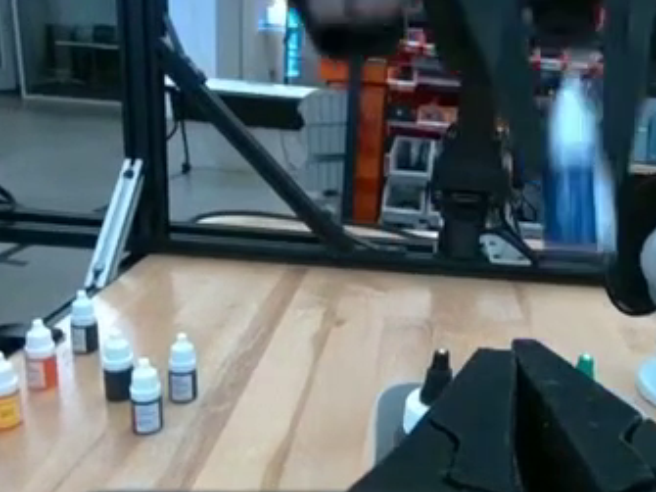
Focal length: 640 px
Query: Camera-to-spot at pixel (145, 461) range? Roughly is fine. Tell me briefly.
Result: Estimated at 41 centimetres.
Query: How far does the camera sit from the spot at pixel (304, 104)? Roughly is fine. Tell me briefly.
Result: Approximately 280 centimetres.
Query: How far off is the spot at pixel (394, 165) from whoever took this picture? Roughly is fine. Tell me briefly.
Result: Approximately 246 centimetres.
